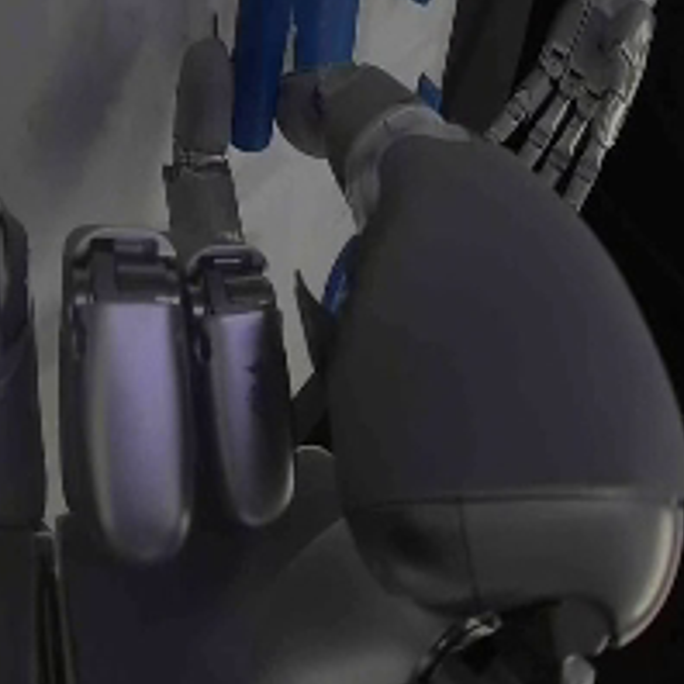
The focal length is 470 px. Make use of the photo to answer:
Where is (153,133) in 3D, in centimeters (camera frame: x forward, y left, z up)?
(14.5, 6.6, 5.6)

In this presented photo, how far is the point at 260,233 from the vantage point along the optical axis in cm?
21.8

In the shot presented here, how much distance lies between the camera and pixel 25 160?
0.108 meters

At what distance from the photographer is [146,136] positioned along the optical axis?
0.143m

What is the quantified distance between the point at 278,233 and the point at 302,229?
0.027 meters

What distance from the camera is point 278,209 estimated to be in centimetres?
22.3

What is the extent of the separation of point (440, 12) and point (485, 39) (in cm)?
16.3

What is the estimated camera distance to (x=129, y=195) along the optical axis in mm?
149

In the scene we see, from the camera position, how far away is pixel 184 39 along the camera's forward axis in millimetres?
136

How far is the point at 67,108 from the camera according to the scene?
0.112m

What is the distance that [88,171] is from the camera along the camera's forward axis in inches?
5.08

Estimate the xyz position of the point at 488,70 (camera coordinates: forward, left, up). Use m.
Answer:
(0.478, -0.174, 0.239)

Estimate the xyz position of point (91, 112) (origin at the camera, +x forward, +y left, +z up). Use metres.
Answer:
(0.120, 0.076, 0.053)

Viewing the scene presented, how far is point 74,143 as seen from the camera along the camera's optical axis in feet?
0.394

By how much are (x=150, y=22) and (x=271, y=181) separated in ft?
0.303
